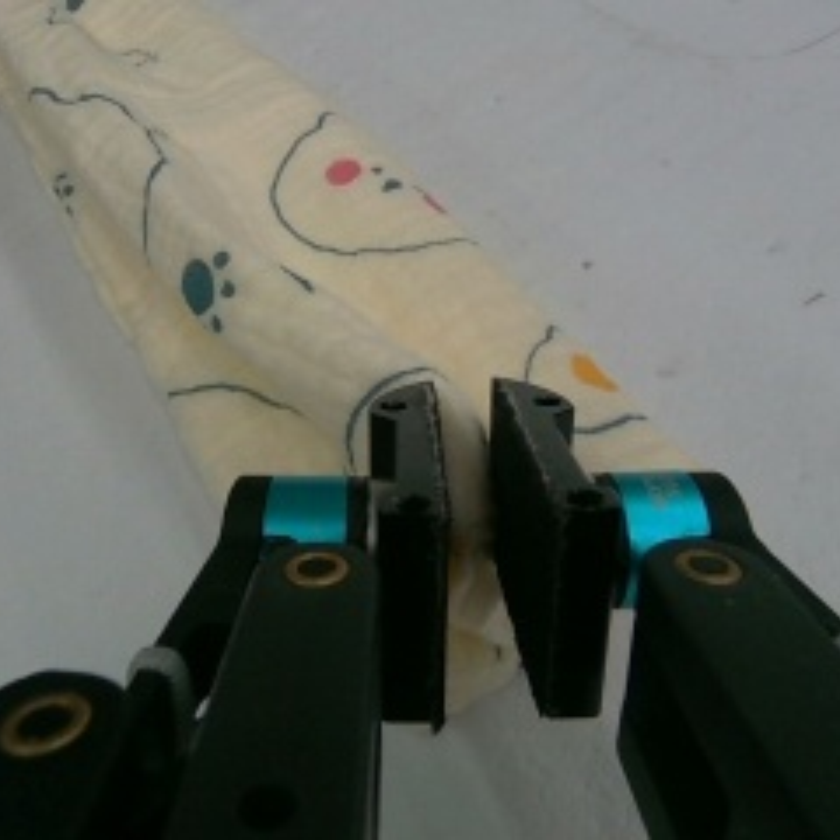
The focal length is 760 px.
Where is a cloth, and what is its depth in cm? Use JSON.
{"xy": [246, 288], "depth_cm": 14.0}
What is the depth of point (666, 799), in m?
0.07
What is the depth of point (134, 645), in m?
0.14
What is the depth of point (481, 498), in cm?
10.2
